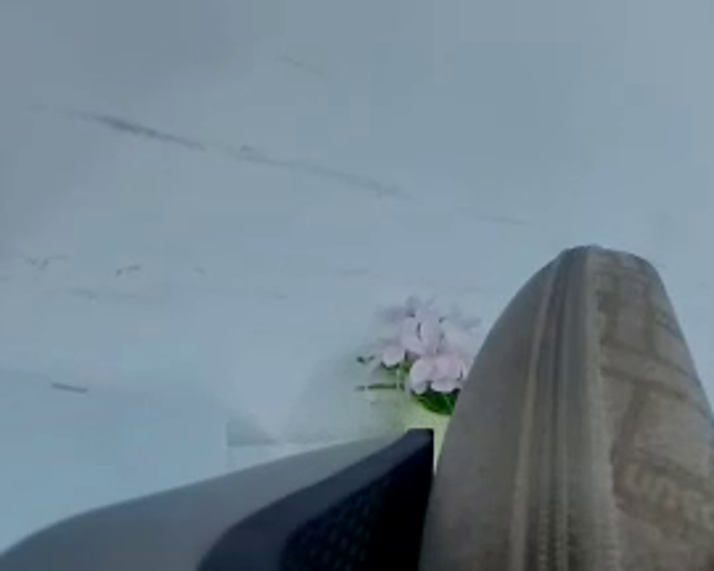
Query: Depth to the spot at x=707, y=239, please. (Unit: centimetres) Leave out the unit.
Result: 72.9
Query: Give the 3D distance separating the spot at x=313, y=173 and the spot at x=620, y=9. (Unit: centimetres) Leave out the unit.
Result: 63.0
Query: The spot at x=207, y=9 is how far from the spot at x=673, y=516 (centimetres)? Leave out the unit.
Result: 49.8
